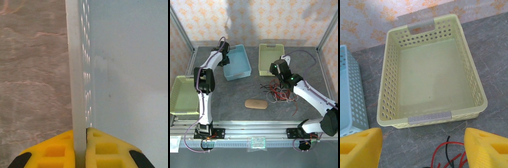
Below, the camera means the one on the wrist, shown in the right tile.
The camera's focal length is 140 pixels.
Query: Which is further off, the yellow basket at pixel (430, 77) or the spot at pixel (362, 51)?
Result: spot at pixel (362, 51)
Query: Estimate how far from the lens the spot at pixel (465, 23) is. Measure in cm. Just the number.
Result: 47.4
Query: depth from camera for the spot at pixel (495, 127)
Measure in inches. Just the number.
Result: 11.4
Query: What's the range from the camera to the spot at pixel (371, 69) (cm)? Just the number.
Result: 46.2
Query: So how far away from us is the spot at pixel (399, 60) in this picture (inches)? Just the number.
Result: 17.5
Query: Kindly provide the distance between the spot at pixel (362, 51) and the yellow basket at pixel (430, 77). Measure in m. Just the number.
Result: 0.312
